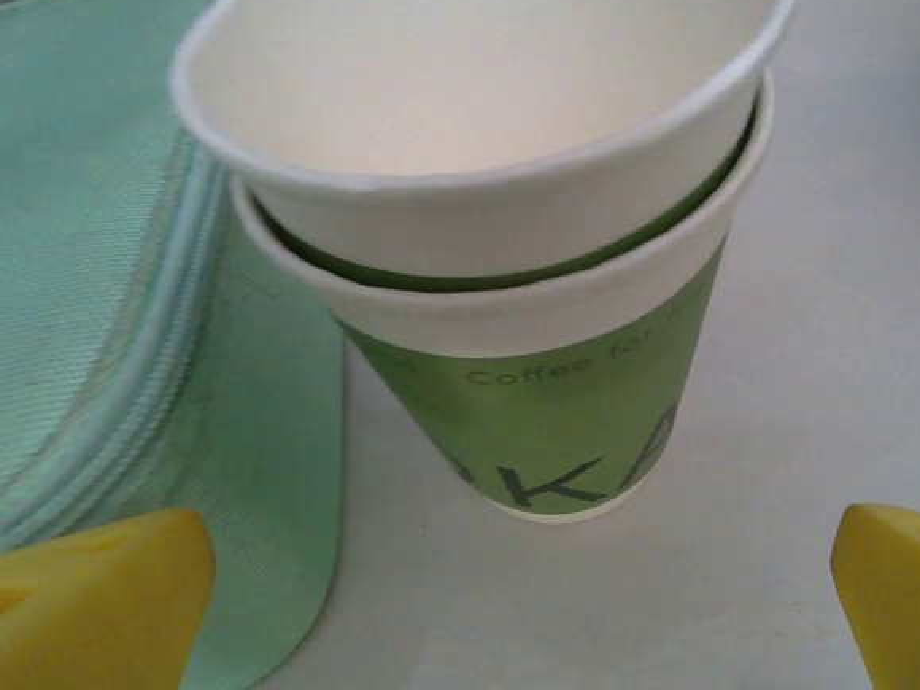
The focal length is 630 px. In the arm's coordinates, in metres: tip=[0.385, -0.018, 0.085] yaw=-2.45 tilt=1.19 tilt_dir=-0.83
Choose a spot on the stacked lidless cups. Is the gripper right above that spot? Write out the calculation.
Stacked lidless cups: at (526, 293)
Where the gripper would land: (560, 657)
Gap right in the picture ≈ 0.006 m (measured parallel to the ground, though from here the point appears left of the landing spot)
Gap up in the picture ≈ 0.013 m
Picture right, in the arm's axes = (cos(yaw), sin(yaw)) = (cos(-2.45), sin(-2.45)) = (-0.770, -0.638)
Picture up, in the arm's axes = (-sin(yaw), cos(yaw)) = (0.638, -0.770)
Move = gap right × picture right + gap up × picture up = 0.006 × (-0.770, -0.638) + 0.013 × (0.638, -0.770) = (0.004, -0.014) m
Target = tip + move = (0.385, -0.018) + (0.004, -0.014) = (0.389, -0.032) m
Length of the move = √(0.004² + (-0.014)²) = 0.015 m
Lined up (within 0.02 m)? 0.015 < 0.02, so yes
